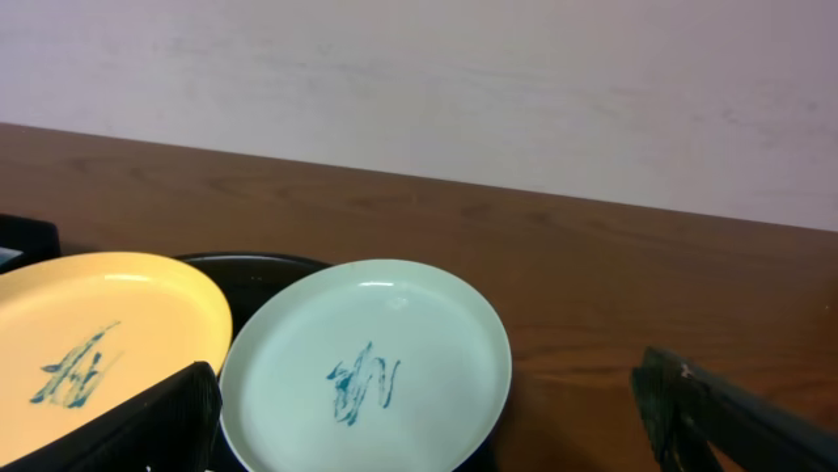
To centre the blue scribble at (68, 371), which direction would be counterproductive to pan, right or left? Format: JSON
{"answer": "right"}

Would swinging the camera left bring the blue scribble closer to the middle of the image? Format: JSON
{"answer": "yes"}

